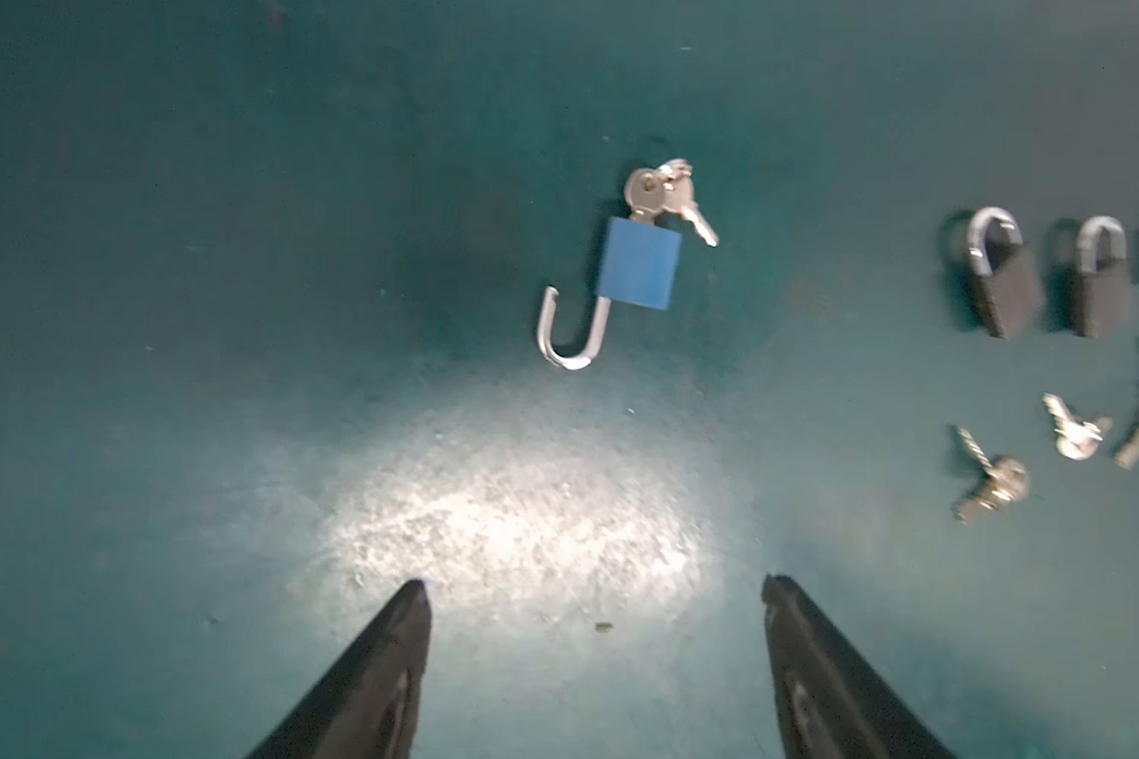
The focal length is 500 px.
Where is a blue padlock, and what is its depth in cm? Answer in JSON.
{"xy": [640, 247], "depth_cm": 16.2}
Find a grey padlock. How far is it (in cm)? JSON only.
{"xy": [1099, 281], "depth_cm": 23.4}
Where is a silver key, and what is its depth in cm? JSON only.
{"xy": [1079, 434], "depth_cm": 25.6}
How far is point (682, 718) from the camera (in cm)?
20.0
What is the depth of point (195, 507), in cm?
14.0
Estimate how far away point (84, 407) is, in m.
0.13
